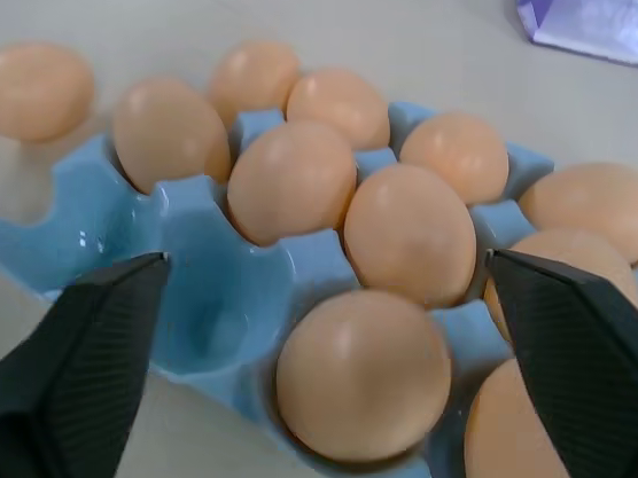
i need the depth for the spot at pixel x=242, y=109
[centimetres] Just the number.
18.0
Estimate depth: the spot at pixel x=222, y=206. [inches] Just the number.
5.8
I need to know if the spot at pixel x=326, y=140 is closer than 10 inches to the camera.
yes
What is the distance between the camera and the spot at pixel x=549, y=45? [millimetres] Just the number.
334
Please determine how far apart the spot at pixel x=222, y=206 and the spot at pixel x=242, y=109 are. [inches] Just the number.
2.1
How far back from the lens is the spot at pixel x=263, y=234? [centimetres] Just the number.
14.3
